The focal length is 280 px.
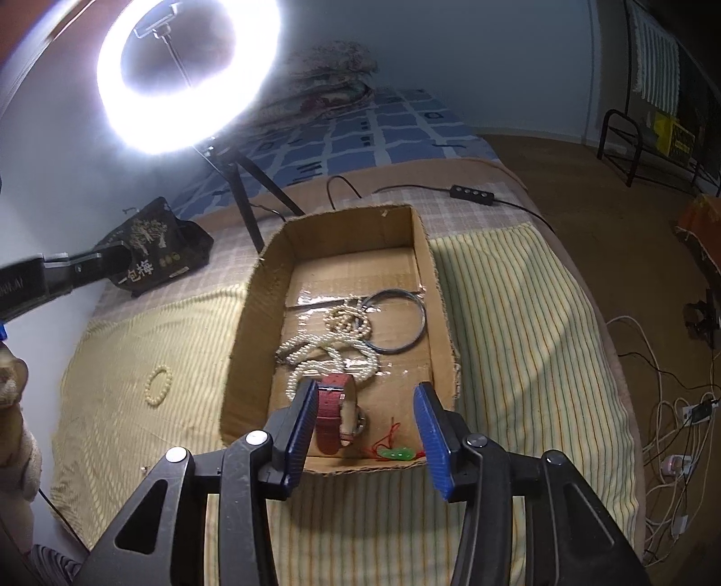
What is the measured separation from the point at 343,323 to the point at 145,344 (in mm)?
340

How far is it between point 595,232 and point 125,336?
54.67 inches

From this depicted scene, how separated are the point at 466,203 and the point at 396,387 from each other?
30.2 centimetres

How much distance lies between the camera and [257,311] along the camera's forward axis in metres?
0.268

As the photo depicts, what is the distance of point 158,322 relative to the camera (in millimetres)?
367

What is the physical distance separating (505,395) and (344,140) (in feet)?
2.477

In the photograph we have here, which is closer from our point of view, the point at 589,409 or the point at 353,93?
the point at 589,409

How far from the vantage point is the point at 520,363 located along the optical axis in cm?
22.7

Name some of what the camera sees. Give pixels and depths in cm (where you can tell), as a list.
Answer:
- dark metal bangle (397, 322)
- cream bead bracelet (158, 386)
- red leather-strap watch (334, 413): 17.7 cm
- striped yellow blanket (518, 338): 24.0 cm
- shallow brown cardboard box (253, 316): 26.1 cm

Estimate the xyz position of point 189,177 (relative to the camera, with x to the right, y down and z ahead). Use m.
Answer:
(-0.702, -0.550, 0.862)

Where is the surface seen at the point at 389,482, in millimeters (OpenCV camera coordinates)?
(21, 138, 195)

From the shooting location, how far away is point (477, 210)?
0.366 m

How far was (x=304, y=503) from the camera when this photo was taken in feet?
0.642

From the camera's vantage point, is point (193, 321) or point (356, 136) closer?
point (193, 321)

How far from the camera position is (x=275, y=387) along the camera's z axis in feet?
0.855

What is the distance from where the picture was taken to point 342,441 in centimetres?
17.9

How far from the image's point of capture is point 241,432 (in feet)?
0.661

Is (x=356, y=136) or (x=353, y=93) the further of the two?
(x=353, y=93)
